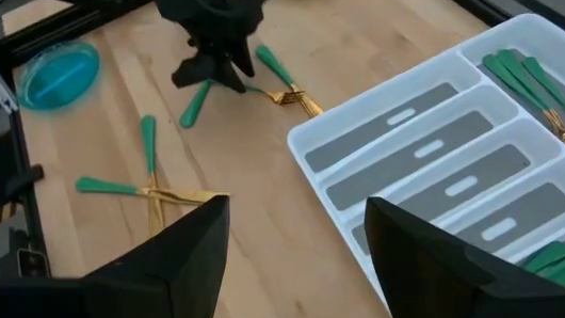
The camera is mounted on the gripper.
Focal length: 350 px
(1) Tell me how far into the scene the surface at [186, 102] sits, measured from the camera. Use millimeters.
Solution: 546 millimeters, roughly.
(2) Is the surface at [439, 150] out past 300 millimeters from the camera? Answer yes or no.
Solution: Yes
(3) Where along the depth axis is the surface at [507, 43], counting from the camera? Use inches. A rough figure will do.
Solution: The surface at [507, 43] sits about 19 inches away.
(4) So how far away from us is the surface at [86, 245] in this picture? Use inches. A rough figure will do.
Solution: Estimated at 18 inches.
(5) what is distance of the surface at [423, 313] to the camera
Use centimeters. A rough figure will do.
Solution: About 8 centimeters from the camera.
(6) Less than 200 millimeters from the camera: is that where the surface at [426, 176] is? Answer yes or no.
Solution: No
